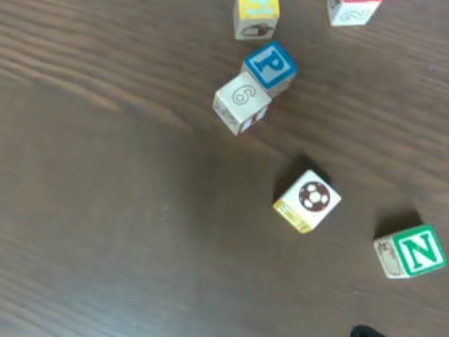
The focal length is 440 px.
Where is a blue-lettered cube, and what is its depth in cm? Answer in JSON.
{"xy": [271, 65], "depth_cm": 32.4}
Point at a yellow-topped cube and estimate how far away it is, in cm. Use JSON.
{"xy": [256, 8], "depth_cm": 33.4}
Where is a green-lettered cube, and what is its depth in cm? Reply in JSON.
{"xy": [409, 251], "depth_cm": 29.3}
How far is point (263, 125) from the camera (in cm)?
34.6
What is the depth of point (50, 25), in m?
0.372
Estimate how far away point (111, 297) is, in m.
0.324
